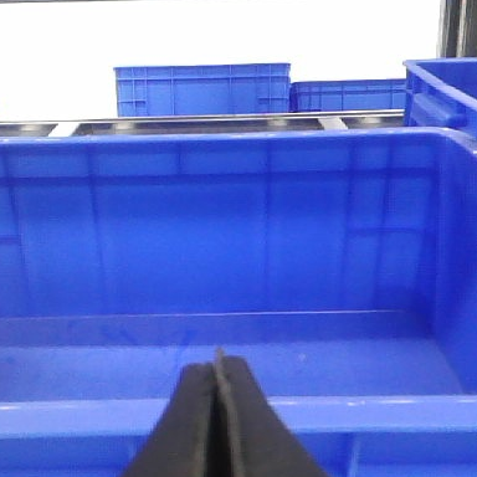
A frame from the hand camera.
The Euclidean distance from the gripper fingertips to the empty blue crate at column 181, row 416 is three centimetres.
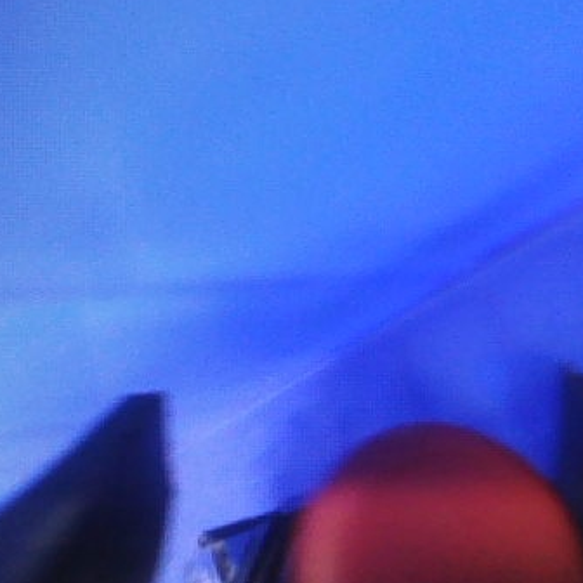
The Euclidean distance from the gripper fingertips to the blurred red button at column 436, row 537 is two centimetres.
